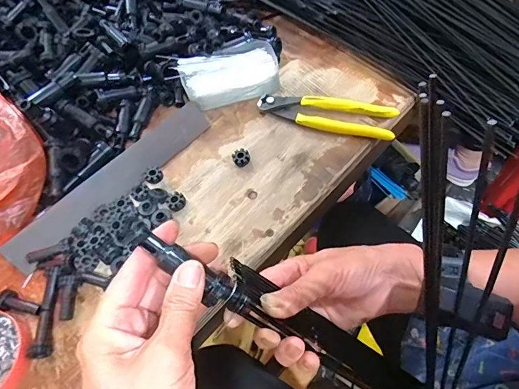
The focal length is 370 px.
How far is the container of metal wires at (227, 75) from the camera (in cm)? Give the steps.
Edge pixels: (183, 88), (278, 61)
Actual span across the view ≈ 12.6 cm
Span in the image = √((278 - 183)² + (88 - 61)²) = 99 px
Distance = focal length · actual span / span in the image = 370 · 12.6 / 99 = 47.1 cm
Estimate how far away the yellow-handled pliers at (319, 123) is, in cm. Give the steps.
Edge pixels: (259, 98), (394, 117)
Actual span across the view ≈ 16.4 cm
Span in the image = √((394 - 259)² + (117 - 98)²) = 136 px
Distance = focal length · actual span / span in the image = 370 · 16.4 / 136 = 44.6 cm
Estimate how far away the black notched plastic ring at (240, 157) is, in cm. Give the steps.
Edge pixels: (241, 148), (241, 167)
Actual span across the view ≈ 2.2 cm
Span in the image = 167 - 148 = 19 px
Distance = focal length · actual span / span in the image = 370 · 2.2 / 19 = 42.8 cm
